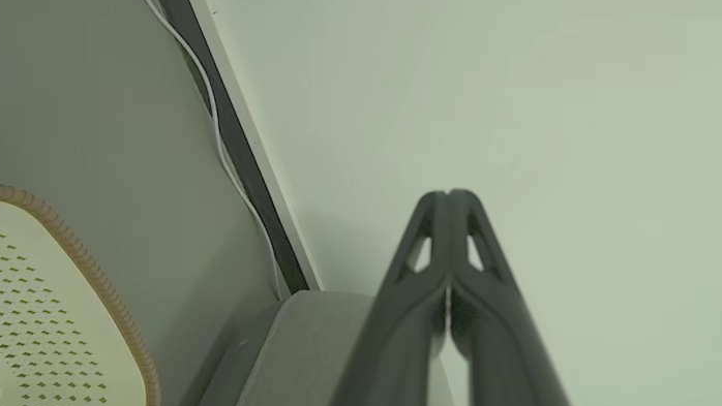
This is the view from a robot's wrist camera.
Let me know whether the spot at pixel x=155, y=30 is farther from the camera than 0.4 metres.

yes

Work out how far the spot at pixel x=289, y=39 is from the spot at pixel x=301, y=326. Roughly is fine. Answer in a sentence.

As the crow flies, the spot at pixel x=289, y=39 to the spot at pixel x=301, y=326 is 0.36 metres.

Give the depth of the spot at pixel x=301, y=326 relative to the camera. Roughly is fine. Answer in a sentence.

Along the camera's viewing axis, the spot at pixel x=301, y=326 is 0.67 metres out.

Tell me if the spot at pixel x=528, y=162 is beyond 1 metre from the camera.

no

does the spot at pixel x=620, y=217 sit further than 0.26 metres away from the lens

yes

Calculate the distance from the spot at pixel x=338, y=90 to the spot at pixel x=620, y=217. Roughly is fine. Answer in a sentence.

Taking depth into account, the spot at pixel x=338, y=90 and the spot at pixel x=620, y=217 are 0.37 metres apart.

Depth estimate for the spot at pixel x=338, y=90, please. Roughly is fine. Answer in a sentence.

From the lens, the spot at pixel x=338, y=90 is about 0.61 metres away.

